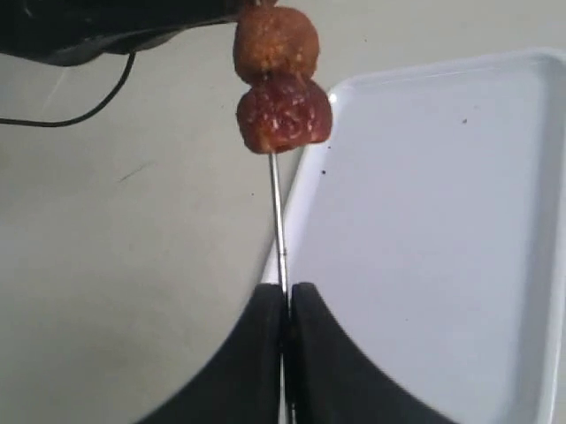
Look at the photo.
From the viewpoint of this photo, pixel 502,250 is twenty-six centimetres away.
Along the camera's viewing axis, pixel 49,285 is fifty-one centimetres out.
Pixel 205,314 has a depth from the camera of thirty-seven centimetres.
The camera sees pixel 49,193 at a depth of sixty-one centimetres.
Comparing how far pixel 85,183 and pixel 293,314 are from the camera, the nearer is pixel 293,314.
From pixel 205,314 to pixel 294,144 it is twenty-nine centimetres.
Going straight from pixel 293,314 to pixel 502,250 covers twenty-one centimetres.
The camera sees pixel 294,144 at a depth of eleven centimetres.
